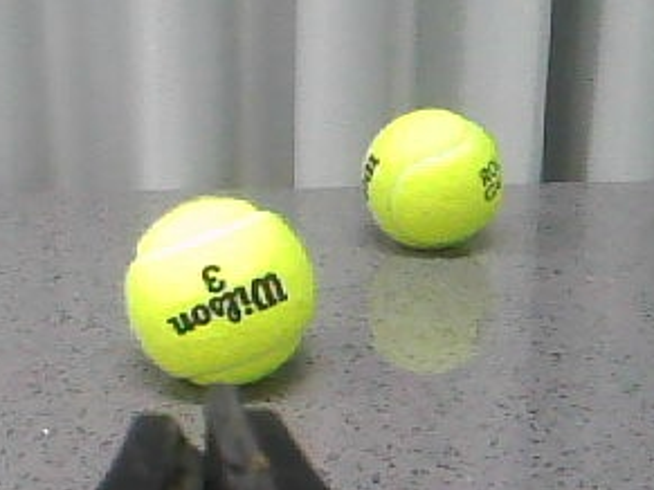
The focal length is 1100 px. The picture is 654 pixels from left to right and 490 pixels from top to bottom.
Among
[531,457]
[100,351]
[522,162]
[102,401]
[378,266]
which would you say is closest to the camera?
[531,457]

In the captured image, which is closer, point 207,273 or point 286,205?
point 207,273

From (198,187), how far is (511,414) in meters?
0.34

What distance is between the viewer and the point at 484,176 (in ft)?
1.76

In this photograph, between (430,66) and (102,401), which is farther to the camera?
(430,66)

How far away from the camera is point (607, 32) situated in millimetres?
671

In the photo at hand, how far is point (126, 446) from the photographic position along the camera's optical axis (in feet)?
0.35

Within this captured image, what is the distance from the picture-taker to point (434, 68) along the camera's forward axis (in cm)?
68.8

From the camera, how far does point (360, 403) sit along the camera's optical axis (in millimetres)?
392

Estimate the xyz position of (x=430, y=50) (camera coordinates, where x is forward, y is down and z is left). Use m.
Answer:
(0.686, -0.119, -0.063)

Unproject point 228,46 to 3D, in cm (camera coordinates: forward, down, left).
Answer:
(67.1, -12.2, 6.0)

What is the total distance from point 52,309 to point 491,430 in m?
0.20

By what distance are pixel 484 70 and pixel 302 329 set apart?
0.33 metres

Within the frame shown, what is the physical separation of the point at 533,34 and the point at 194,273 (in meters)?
0.36

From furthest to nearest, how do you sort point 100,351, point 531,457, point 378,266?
point 378,266 → point 100,351 → point 531,457

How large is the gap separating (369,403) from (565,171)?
355 millimetres

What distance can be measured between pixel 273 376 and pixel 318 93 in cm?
28.7

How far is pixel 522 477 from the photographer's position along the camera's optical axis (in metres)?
0.35

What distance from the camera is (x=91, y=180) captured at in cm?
68.6

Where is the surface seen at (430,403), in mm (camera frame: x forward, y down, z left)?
(394, 55, -36)

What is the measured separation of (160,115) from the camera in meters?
0.66

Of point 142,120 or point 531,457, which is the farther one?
point 142,120

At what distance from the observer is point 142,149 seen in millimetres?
669
